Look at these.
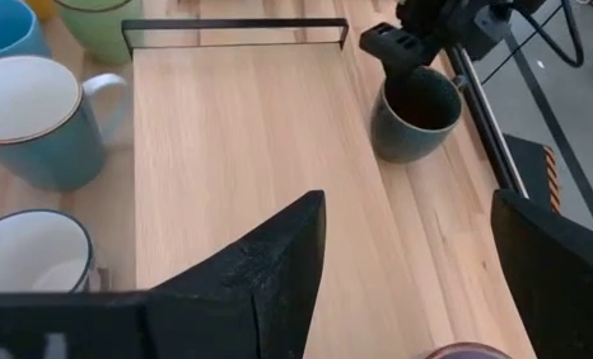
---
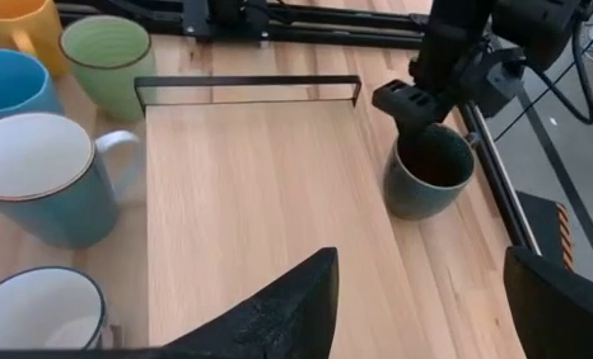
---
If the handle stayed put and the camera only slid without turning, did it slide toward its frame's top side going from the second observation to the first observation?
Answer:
No
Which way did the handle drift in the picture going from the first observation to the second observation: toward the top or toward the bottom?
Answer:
Toward the bottom
